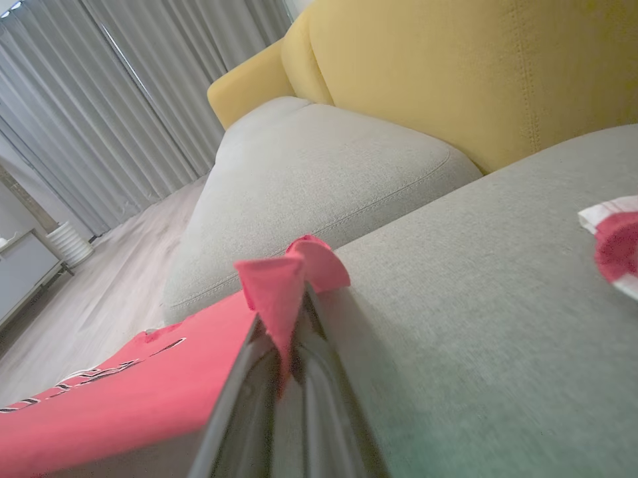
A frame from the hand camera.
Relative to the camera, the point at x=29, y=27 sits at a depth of 275 cm.
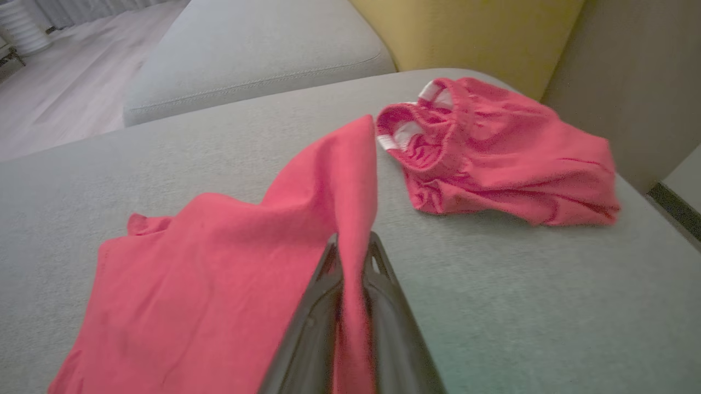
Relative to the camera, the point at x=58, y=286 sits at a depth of 19 cm.
